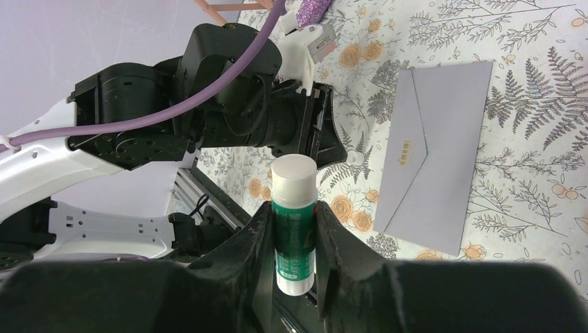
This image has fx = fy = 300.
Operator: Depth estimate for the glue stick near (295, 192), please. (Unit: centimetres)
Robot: 11.5cm
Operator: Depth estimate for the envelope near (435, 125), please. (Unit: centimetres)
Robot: 36.5cm
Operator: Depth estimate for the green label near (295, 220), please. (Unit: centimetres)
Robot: 12.2cm
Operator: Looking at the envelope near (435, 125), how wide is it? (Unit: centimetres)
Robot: 10.7cm
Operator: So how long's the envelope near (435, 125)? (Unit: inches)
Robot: 8.6in
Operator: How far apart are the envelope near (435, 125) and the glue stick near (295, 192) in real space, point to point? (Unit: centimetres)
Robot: 30.9cm
